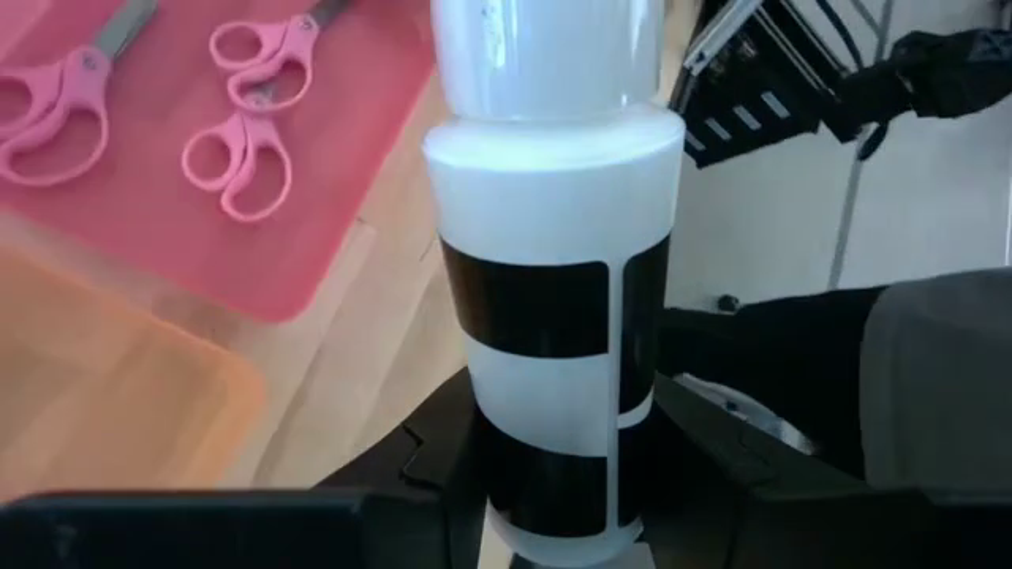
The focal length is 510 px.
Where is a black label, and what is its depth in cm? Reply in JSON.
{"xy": [538, 307], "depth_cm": 6.4}
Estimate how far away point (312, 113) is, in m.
0.322
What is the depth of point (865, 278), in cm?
235.0
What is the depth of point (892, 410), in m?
0.528
